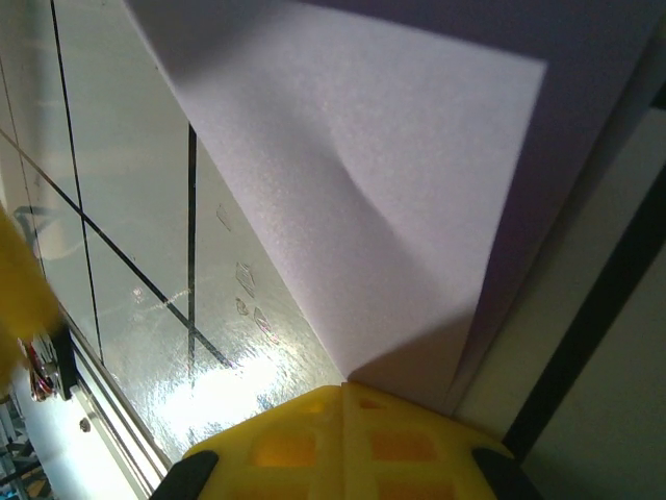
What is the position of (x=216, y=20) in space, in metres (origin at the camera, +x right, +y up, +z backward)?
(-0.024, 0.049, -0.085)

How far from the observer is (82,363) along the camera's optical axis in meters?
0.28

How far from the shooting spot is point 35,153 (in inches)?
8.89

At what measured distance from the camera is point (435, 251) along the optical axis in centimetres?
6.5

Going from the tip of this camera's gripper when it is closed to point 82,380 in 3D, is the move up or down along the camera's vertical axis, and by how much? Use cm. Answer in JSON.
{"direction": "down", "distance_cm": 5.9}

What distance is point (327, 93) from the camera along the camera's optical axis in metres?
0.07

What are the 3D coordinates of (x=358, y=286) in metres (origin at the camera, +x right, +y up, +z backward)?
(0.005, -0.006, -0.079)

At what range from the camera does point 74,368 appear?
12.09 inches

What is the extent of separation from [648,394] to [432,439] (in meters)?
0.03

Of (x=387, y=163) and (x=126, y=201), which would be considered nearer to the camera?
(x=387, y=163)

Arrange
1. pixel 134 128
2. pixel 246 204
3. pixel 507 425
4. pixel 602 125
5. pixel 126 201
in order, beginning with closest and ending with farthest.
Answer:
pixel 602 125
pixel 507 425
pixel 246 204
pixel 134 128
pixel 126 201

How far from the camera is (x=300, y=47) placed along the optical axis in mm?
72

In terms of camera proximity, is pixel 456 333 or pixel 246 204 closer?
pixel 456 333

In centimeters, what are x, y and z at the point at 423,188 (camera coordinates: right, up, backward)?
(1.4, 1.0, -6.3)

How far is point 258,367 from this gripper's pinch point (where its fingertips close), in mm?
34

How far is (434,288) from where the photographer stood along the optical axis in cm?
6.7

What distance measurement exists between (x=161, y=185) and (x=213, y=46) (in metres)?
0.06

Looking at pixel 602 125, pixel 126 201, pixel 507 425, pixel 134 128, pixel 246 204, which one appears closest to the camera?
pixel 602 125

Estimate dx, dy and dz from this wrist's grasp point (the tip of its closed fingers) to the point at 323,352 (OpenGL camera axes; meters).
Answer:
(-0.004, 0.011, -0.003)

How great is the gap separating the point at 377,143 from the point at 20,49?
21.9 centimetres

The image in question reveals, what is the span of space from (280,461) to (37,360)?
33.6 cm

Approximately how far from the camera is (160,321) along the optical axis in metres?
0.16

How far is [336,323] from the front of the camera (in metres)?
0.09

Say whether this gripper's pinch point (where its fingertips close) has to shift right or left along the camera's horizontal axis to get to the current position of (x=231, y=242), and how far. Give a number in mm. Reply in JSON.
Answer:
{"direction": "left", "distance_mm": 29}

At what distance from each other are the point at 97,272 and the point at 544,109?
8.41 inches

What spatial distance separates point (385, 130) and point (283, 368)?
0.07 metres
